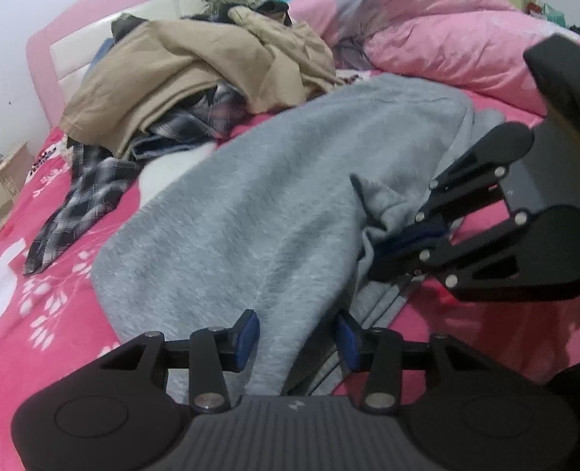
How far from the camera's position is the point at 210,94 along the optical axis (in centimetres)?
38.2

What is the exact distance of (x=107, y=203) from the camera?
0.326 meters

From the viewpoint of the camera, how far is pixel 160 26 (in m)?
0.327

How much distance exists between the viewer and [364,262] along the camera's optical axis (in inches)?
6.84

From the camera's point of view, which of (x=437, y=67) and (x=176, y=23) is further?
(x=437, y=67)

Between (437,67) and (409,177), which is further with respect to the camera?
(437,67)

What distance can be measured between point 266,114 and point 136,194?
0.243m

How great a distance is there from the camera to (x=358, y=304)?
0.173 meters

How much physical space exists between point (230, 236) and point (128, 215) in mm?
178

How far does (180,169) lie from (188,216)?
152 mm

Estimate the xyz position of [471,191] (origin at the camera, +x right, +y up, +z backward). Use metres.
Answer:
(0.099, 0.025, -0.135)

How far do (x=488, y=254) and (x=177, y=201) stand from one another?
234mm

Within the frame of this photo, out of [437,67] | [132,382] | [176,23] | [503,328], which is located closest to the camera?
[132,382]

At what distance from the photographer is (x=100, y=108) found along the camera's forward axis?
0.325 meters

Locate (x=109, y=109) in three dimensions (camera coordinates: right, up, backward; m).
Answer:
(-0.261, 0.186, -0.333)

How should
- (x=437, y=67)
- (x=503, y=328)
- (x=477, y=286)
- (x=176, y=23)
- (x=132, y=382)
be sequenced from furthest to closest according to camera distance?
(x=437, y=67) → (x=176, y=23) → (x=503, y=328) → (x=477, y=286) → (x=132, y=382)

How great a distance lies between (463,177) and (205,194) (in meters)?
0.205

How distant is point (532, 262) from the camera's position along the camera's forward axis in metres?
0.087

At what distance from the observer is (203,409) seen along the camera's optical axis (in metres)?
0.056

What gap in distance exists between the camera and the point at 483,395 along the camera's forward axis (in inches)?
2.00

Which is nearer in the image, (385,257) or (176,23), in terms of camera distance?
(385,257)

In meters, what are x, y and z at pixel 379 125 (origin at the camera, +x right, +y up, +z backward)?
(0.098, 0.122, -0.295)

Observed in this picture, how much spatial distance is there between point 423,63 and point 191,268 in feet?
1.975
